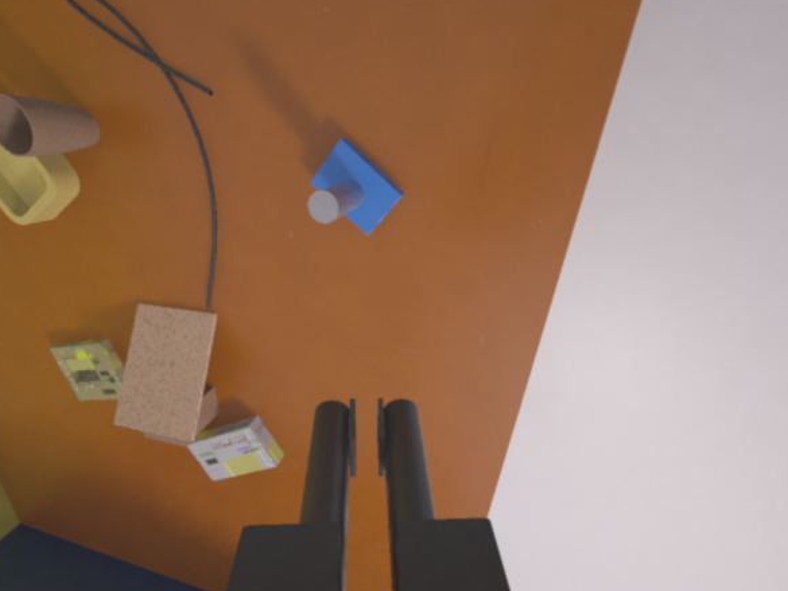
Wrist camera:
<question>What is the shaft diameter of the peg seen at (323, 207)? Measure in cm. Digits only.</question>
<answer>2.4</answer>
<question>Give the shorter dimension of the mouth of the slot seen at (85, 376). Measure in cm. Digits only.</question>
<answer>2.0</answer>
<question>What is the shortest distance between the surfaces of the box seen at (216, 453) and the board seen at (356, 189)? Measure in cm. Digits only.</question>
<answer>29.4</answer>
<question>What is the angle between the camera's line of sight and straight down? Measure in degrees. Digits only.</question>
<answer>26</answer>
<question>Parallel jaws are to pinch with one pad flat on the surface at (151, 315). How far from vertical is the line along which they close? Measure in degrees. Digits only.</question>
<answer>31</answer>
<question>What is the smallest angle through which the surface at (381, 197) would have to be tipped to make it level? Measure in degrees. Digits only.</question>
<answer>0</answer>
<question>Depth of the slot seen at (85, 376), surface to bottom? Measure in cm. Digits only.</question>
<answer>1.2</answer>
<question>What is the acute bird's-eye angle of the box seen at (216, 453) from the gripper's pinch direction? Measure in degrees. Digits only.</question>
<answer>28</answer>
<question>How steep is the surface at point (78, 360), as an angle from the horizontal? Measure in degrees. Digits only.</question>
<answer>0</answer>
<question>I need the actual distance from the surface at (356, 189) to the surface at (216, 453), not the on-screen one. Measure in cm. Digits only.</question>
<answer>40.7</answer>
